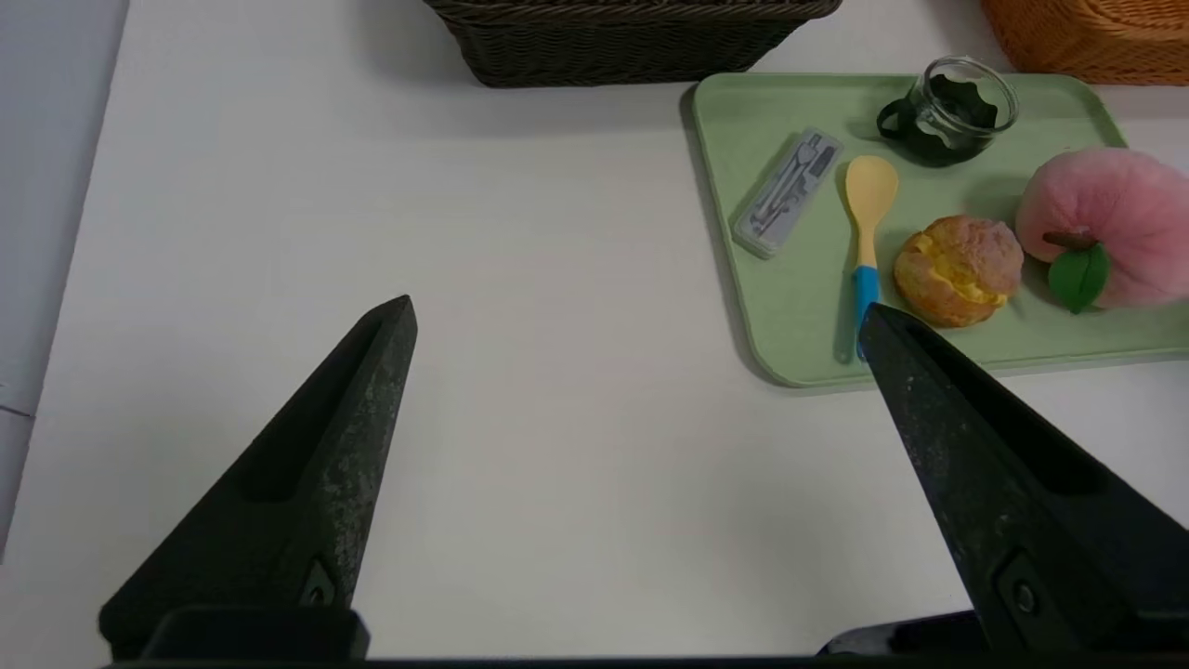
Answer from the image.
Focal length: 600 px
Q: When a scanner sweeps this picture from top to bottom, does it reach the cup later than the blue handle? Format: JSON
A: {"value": "no"}
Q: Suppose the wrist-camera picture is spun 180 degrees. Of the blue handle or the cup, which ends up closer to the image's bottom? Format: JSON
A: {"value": "the cup"}
